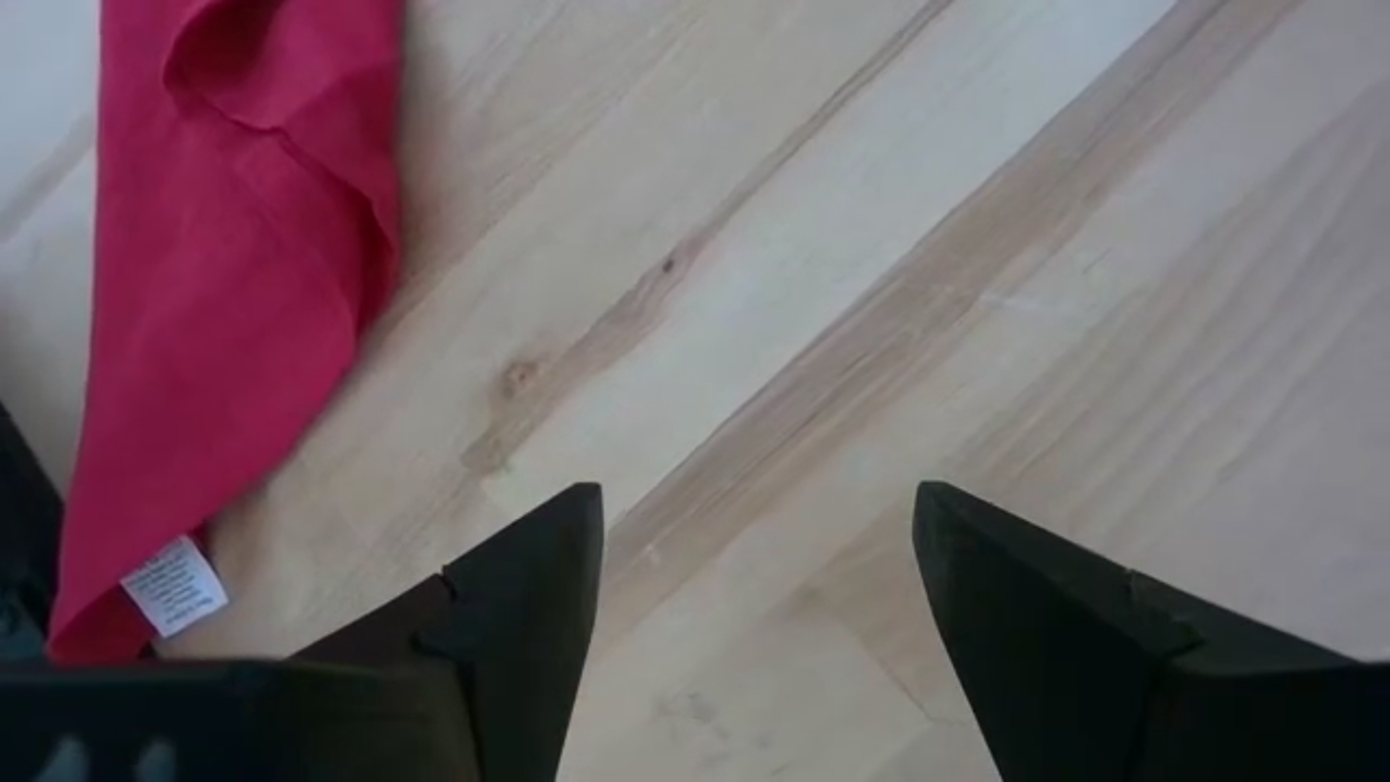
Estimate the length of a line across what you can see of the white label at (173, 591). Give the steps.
Physical size ~ 2.8 cm
Endpoints: (143, 613), (210, 565)
Size in pixels = sqrt((210 - 143)**2 + (613 - 565)**2) = 82 px
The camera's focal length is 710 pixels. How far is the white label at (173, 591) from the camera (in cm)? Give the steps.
Distance = focal length * physical size / size in pixels = 710 * 2.8 / 82 = 24.2 cm
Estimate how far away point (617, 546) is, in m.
0.203
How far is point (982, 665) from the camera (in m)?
0.086
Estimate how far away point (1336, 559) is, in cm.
16.4
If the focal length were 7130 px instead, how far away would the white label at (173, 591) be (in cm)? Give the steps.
Distance = focal length * physical size / size in pixels = 7130 * 2.8 / 82 = 243.5 cm
